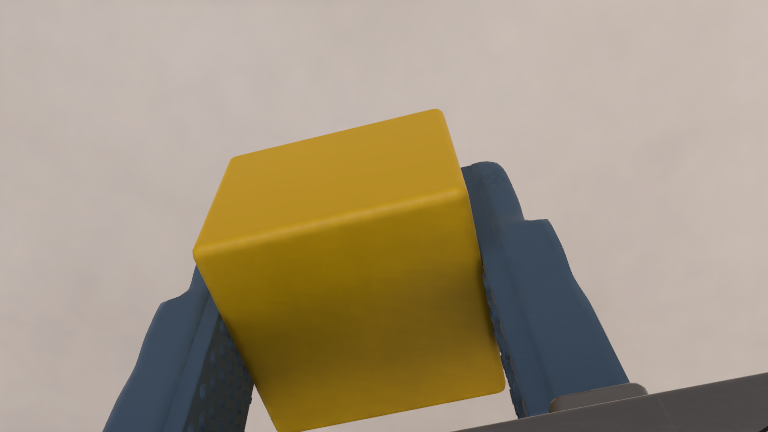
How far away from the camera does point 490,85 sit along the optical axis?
1.081 ft

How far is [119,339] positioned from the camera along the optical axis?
0.407m

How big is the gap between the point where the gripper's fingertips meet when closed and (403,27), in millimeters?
186

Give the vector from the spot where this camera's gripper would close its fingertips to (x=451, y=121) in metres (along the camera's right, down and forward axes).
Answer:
(0.042, -0.053, 0.184)

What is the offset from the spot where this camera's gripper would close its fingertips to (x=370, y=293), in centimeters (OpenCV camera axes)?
(0.3, 1.2, -3.8)

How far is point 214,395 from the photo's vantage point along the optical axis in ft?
0.360

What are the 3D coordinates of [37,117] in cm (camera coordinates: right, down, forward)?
(-18.1, -5.1, 33.0)

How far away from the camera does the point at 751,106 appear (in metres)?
0.340

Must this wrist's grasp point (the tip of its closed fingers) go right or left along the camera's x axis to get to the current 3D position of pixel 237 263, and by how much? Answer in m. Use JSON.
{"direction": "left", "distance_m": 0.021}

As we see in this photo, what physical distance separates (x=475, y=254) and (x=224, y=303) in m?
0.047

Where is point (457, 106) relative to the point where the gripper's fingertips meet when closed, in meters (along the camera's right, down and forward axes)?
(0.044, -0.060, 0.180)

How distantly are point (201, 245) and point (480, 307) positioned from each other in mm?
52

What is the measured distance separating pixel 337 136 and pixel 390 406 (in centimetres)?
5.9

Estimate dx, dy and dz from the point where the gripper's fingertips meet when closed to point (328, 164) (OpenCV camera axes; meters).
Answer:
(-0.006, -0.013, -0.027)

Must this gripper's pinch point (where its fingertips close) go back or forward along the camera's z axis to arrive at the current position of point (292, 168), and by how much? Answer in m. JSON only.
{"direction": "back", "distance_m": 0.025}

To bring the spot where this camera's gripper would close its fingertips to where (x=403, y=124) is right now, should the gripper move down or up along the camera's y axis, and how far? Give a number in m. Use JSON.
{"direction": "up", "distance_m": 0.022}

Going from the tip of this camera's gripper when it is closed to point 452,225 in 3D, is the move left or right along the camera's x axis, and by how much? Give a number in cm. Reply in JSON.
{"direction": "right", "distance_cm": 1.7}

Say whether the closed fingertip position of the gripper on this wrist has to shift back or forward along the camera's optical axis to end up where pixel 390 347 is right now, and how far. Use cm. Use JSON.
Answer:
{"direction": "back", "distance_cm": 3.2}

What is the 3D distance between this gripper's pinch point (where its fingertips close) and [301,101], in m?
0.191

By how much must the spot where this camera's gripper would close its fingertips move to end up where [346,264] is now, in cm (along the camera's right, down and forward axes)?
(-0.1, 0.6, -4.2)
